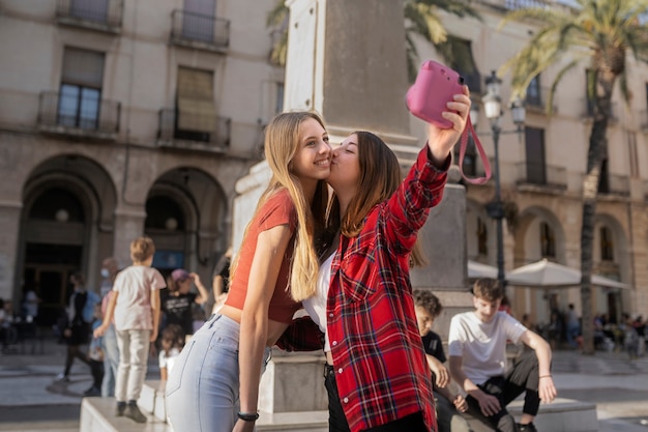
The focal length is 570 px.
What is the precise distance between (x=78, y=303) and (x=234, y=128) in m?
12.2

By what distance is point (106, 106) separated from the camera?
17781 millimetres

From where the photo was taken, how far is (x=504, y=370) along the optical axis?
3.43m

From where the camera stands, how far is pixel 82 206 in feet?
65.0

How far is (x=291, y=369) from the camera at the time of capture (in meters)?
3.34

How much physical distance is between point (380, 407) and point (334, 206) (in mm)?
687

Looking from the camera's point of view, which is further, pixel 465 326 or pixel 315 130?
pixel 465 326

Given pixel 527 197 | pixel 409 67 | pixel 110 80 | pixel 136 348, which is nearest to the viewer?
pixel 136 348

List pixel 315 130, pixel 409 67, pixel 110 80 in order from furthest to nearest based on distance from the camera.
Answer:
pixel 110 80, pixel 409 67, pixel 315 130

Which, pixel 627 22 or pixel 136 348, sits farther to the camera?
pixel 627 22

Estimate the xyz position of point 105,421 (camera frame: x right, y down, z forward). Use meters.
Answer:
(-1.40, 1.31, 3.62)

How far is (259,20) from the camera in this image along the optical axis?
20.3 metres

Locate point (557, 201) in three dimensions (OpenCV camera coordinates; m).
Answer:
(9.99, -0.62, 24.23)

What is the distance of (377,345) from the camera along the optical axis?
148 centimetres

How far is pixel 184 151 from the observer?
18.5 m

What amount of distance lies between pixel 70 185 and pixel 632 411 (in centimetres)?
1856

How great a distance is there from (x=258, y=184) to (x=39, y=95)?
50.8 ft

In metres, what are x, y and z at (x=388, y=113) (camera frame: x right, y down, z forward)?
(0.51, -0.81, 4.50)

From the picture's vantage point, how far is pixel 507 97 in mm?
24625

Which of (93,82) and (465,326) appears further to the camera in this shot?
(93,82)

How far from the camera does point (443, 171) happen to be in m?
1.43

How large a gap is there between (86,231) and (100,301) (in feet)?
41.9

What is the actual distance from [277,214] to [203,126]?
18.0 meters
